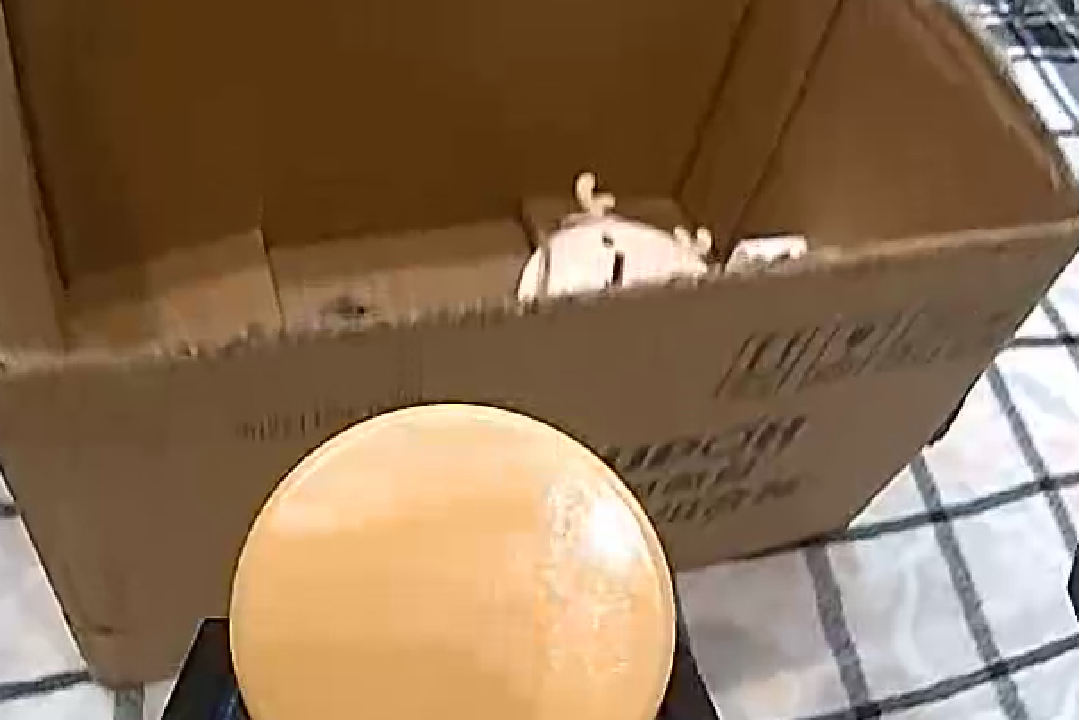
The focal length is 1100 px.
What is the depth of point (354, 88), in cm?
31.4
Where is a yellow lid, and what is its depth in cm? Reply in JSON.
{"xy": [452, 606], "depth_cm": 9.6}
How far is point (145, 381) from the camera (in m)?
0.164
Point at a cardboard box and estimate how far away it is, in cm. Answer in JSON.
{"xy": [265, 122], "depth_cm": 31.4}
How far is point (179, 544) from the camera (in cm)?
21.1
